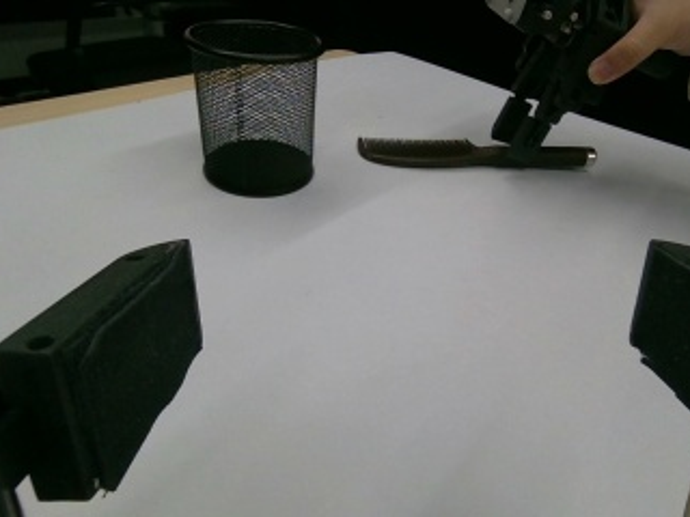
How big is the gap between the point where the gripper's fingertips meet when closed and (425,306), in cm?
16.0

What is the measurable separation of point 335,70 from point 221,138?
0.327m

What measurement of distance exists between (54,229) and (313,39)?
20.6cm

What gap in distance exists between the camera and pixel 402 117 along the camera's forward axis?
0.492 metres

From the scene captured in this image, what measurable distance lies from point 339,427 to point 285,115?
0.204 m

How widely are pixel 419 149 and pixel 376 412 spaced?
26.2 centimetres

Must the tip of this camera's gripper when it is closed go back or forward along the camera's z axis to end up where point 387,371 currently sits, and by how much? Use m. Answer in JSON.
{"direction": "forward", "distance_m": 0.117}

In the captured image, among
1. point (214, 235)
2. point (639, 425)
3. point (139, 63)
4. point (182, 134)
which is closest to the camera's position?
point (639, 425)

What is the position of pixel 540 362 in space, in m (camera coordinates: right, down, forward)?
(0.103, 0.055, 0.238)

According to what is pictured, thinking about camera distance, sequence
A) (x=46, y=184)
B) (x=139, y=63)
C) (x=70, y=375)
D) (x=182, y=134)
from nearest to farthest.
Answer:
(x=70, y=375) → (x=46, y=184) → (x=182, y=134) → (x=139, y=63)

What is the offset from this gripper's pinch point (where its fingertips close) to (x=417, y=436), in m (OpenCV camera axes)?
(0.012, 0.076, 0.091)

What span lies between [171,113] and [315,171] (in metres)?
0.164

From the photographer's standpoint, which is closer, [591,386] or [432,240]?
[591,386]

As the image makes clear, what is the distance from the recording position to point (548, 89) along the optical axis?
0.360 meters

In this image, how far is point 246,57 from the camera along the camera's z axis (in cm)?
27.7

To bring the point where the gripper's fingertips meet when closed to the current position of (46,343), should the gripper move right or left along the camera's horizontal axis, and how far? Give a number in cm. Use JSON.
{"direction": "left", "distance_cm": 5.8}

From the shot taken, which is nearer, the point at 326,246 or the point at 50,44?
the point at 326,246

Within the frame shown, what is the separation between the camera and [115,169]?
35.8 centimetres

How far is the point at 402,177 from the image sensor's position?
0.386 m

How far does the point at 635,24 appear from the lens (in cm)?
31.8

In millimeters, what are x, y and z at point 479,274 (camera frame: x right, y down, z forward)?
(86, 10, 293)

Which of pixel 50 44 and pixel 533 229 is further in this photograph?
pixel 50 44

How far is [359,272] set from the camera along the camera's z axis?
28.6 centimetres

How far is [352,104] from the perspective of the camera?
504mm

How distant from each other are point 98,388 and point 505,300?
0.811 ft

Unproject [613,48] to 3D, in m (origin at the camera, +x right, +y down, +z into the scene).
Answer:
(0.193, -0.152, 0.319)

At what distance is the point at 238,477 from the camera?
18.4 cm
